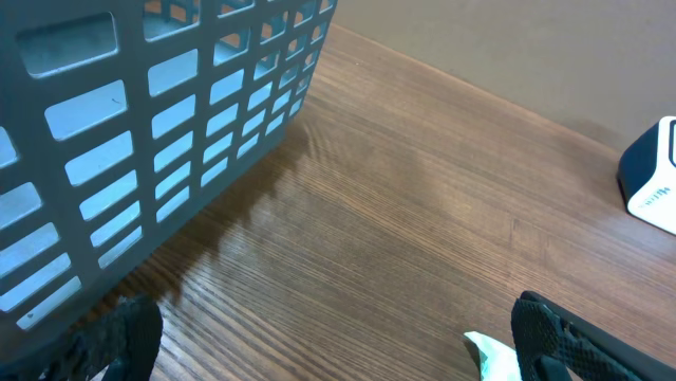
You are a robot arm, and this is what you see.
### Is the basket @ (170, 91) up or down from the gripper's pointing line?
For pointing at the basket @ (170, 91), the required vertical shift in gripper coordinates is up.

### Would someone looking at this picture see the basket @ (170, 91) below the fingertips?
No.

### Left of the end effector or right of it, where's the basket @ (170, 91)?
The basket @ (170, 91) is positioned to the gripper's left.

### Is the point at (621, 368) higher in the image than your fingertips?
No.

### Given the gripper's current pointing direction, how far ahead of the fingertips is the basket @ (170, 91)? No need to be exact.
The gripper's remaining advance to be level with the basket @ (170, 91) is 7 centimetres.

